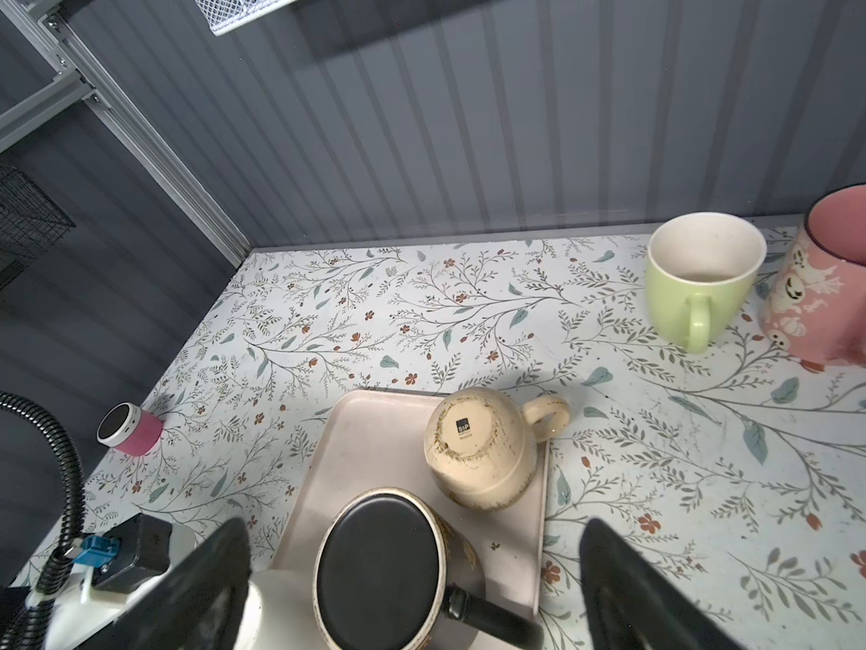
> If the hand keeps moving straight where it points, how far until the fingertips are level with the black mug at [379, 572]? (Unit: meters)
roughly 0.094 meters
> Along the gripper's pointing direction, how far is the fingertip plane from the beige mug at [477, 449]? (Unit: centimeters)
roughly 16.5 centimeters
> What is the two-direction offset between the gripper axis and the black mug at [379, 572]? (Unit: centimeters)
2.7 centimeters to the left and 16.3 centimeters down
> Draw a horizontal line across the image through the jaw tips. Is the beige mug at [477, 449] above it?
yes
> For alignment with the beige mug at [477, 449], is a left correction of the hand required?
no
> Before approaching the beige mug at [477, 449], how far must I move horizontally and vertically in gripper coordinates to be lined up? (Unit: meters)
0.046 meters to the right and 0.128 meters down
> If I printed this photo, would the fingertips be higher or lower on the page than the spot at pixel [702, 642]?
higher
